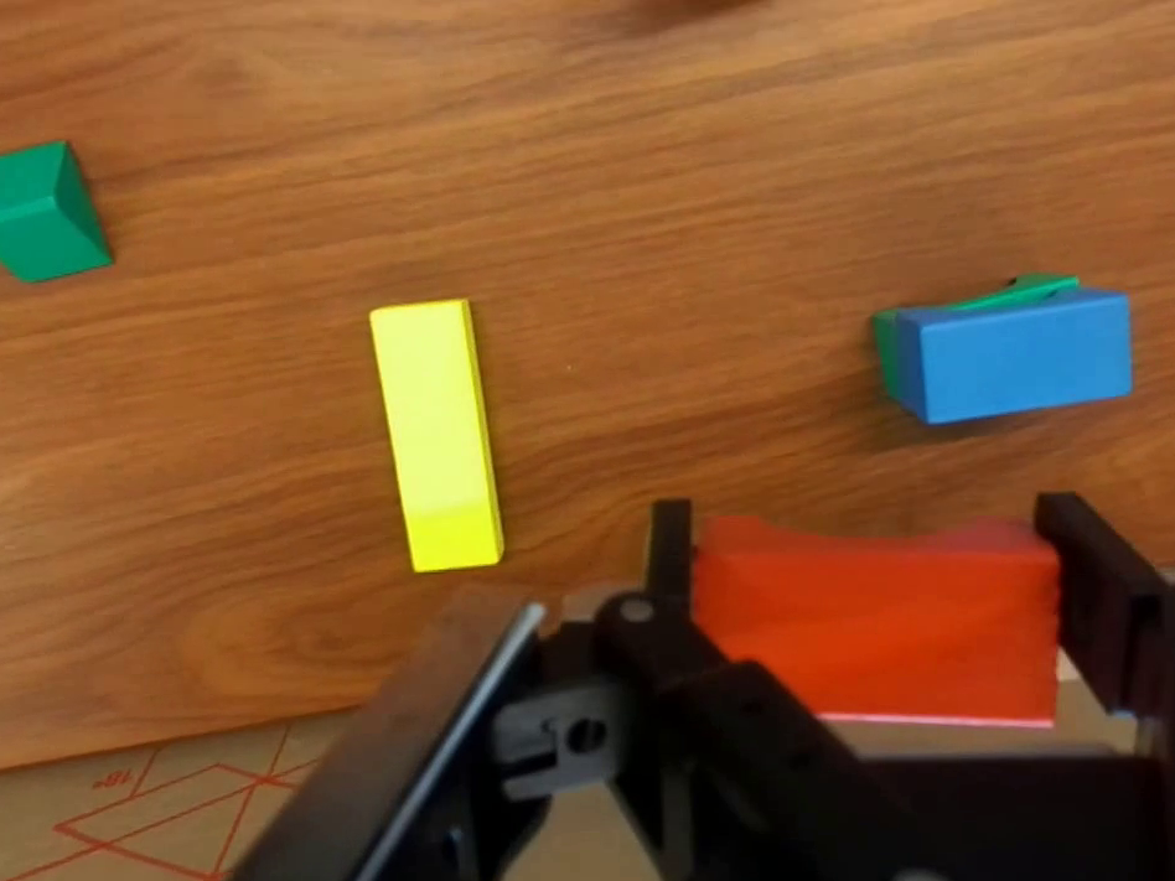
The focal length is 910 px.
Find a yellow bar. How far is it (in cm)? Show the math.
Pixel: (436, 434)
Edge pixels: (418, 303), (459, 569)
Apparent span = sqrt((459 - 418)^2 + (569 - 303)^2) = 269 px
Real span: about 9.2 cm
Depth = focal length * real span / apparent span = 910 * 9.2 / 269 = 31.1 cm
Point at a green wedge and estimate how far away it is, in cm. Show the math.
Pixel: (36, 214)
Edge pixels: (14, 152), (47, 281)
Apparent span = sqrt((47 - 14)^2 + (281 - 152)^2) = 133 px
Real span: about 4.0 cm
Depth = focal length * real span / apparent span = 910 * 4.0 / 133 = 27.4 cm
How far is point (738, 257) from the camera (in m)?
0.31
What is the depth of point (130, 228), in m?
0.30
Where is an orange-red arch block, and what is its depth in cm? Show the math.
Pixel: (880, 626)
Edge pixels: (872, 721), (877, 538)
Apparent span = sqrt((877 - 872)^2 + (721 - 538)^2) = 183 px
Real span: about 3.2 cm
Depth = focal length * real span / apparent span = 910 * 3.2 / 183 = 15.9 cm
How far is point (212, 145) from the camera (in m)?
0.29
